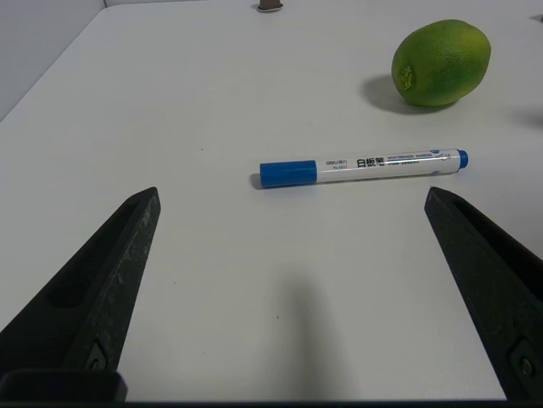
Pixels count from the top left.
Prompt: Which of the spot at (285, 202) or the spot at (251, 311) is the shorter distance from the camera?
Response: The spot at (251, 311).

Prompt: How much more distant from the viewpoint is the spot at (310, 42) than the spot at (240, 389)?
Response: About 28.8 cm.

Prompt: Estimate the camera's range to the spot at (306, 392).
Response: About 19.7 cm.

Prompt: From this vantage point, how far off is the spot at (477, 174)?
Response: About 30.4 cm.

